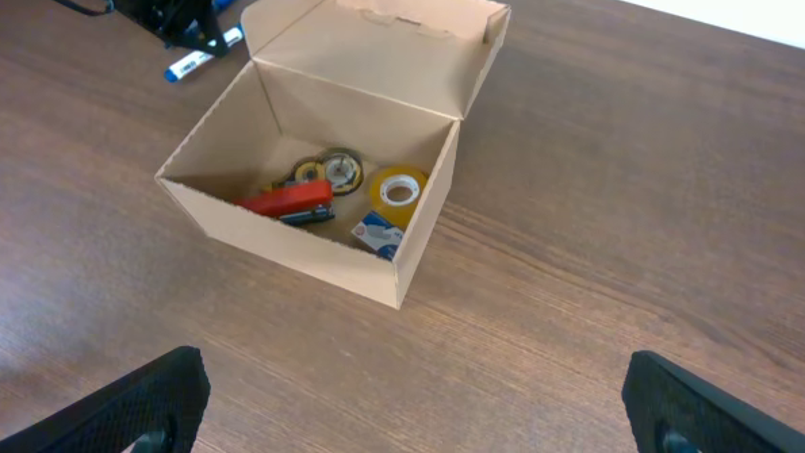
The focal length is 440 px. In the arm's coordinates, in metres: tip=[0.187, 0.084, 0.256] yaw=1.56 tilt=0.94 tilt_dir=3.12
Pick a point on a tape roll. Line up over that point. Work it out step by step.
Tape roll: at (398, 184)
Spot straight below the gripper: (411, 430)
Offset right in the picture ~ -0.015 m
Offset up in the picture ~ 0.210 m
Picture right, in the arm's axes = (cos(yaw), sin(yaw)) = (cos(1.56), sin(1.56)) = (0.011, 1.000)
Picture up, in the arm's axes = (-sin(yaw), cos(yaw)) = (-1.000, 0.011)
Move = offset right * picture right + offset up * picture up = -0.015 * (0.011, 1.000) + 0.210 * (-1.000, 0.011) = (-0.210, -0.013) m
Target = tip + move = (0.187, 0.084) + (-0.210, -0.013) = (-0.023, 0.071) m
Distance to move = sqrt((-0.210)**2 + (-0.013)**2) = 0.210 m
Lined up to begin with (within 0.02 m)? 0.210 >= 0.02, so no
